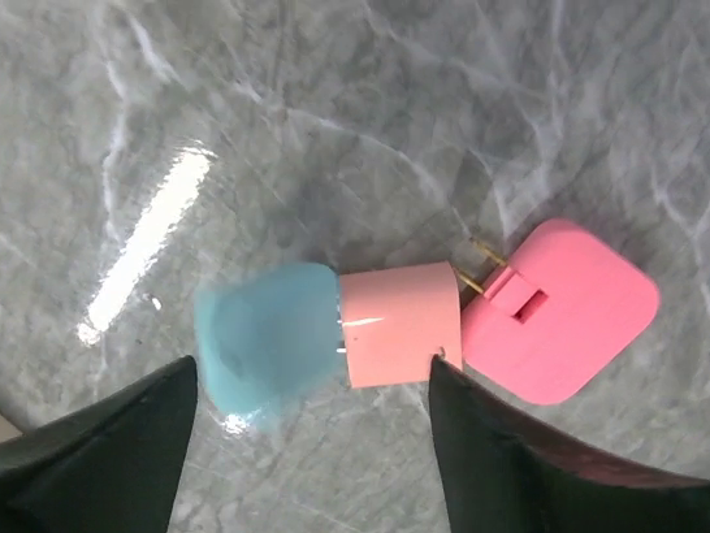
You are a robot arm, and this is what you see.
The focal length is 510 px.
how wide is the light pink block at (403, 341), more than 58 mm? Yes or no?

no

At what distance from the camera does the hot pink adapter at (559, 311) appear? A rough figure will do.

About 19 cm.

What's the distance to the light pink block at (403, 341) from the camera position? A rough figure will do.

Estimated at 18 cm.

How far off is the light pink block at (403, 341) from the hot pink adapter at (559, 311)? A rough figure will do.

Best guess: 6 cm.

